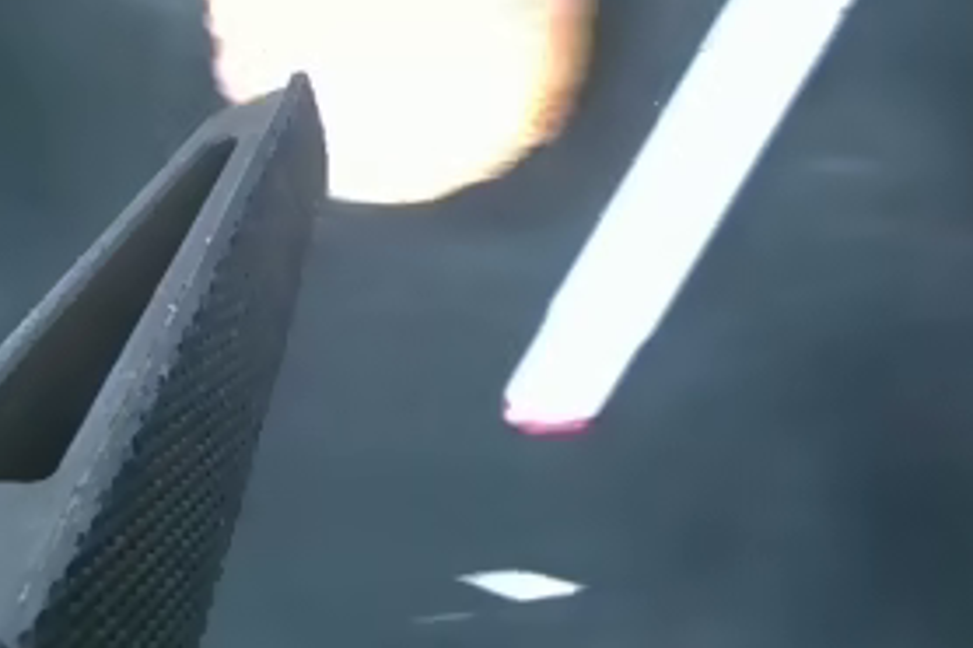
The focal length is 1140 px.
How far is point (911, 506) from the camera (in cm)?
27.2
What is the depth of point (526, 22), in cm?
24.3
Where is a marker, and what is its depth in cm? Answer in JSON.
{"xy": [712, 124], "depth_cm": 25.3}
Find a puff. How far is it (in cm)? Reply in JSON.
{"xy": [397, 1], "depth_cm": 23.4}
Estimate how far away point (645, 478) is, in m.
0.284
